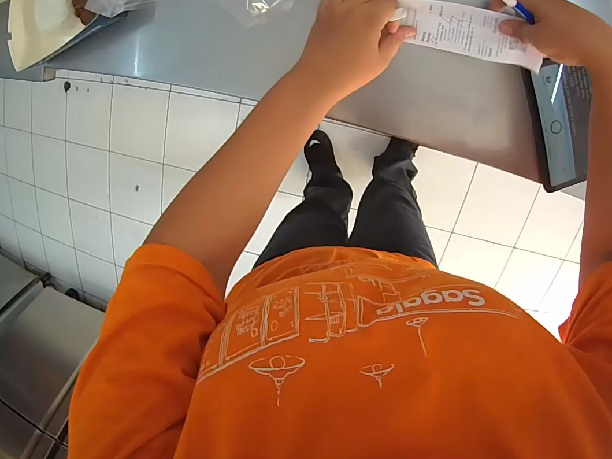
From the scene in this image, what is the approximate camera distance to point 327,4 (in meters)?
0.294

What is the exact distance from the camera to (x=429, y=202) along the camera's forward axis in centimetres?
130.4

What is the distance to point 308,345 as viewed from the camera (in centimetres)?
20.7

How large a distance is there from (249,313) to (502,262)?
1399 millimetres

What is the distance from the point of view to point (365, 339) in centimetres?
21.4

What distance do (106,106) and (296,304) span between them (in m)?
1.505

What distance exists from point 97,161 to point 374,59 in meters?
1.568

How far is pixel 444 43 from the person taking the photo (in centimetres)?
31.0

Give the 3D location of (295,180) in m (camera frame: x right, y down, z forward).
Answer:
(-0.038, -0.168, 1.220)

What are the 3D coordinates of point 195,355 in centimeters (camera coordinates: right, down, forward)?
(-7.4, 8.3, 21.4)

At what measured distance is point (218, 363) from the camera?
196 millimetres

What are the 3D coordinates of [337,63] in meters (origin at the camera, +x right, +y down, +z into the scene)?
(0.025, -0.146, 0.290)

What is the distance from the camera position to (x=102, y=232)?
1609 mm

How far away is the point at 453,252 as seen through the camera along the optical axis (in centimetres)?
134.7

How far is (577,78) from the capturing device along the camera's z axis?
29.6 centimetres
